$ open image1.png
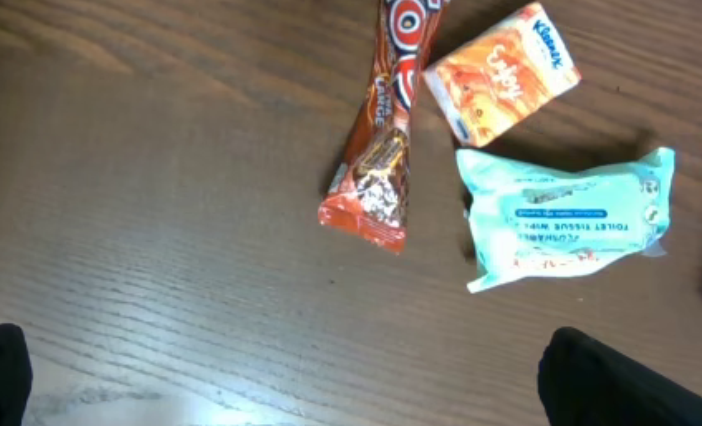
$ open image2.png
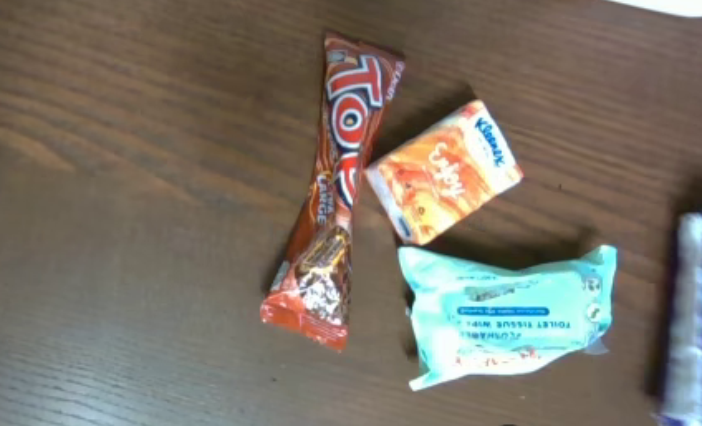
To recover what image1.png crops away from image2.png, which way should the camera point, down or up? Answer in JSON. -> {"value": "up"}
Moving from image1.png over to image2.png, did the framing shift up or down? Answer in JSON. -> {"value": "up"}
